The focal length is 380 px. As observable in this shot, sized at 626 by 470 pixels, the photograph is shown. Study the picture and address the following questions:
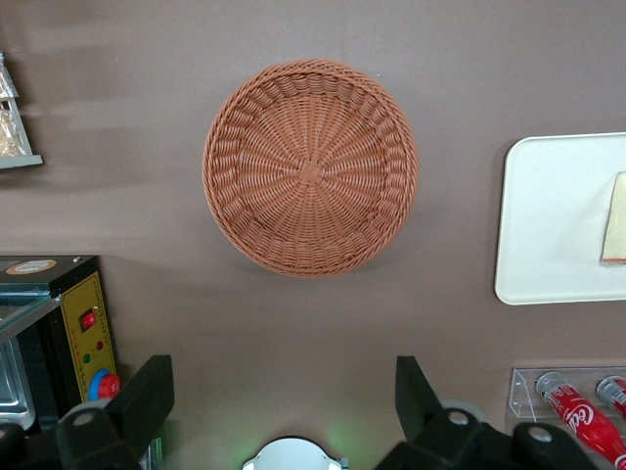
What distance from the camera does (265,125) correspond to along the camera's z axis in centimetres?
54.0

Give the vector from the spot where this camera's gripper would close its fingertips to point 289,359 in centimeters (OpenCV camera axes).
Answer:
(-3.4, 15.6, 49.8)

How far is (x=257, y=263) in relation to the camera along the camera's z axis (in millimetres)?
554

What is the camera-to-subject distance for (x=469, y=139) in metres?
0.552

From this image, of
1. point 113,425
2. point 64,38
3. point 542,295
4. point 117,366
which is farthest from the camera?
point 117,366

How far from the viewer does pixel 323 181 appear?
56.1cm

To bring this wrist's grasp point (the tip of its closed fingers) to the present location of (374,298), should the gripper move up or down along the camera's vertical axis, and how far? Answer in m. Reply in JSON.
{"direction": "down", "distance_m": 0.043}

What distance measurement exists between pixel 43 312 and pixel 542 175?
73.3 cm

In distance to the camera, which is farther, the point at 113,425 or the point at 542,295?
the point at 542,295

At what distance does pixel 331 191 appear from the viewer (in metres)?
0.564

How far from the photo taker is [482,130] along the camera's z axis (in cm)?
54.8

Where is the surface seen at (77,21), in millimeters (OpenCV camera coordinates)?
(-324, -298, 514)

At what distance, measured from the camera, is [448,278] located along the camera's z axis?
0.615 metres

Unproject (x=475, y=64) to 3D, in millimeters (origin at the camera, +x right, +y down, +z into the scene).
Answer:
(222, -244, 523)

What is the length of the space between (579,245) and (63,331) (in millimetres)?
794

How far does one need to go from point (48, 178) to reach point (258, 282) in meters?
0.358

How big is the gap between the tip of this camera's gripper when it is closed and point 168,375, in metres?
0.048

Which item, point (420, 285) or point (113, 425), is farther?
point (420, 285)

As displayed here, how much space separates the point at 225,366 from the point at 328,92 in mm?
483

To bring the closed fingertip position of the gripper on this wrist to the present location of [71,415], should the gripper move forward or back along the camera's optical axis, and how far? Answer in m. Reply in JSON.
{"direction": "back", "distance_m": 0.059}

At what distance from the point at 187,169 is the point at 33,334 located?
310 mm

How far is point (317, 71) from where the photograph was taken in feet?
1.562

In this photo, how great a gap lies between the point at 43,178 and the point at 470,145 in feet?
2.119

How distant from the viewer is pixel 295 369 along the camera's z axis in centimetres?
66.7

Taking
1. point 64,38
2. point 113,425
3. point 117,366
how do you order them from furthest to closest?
point 117,366
point 64,38
point 113,425

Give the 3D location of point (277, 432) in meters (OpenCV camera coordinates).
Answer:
(-0.072, 0.359, 0.707)

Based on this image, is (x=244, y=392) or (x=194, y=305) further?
(x=244, y=392)
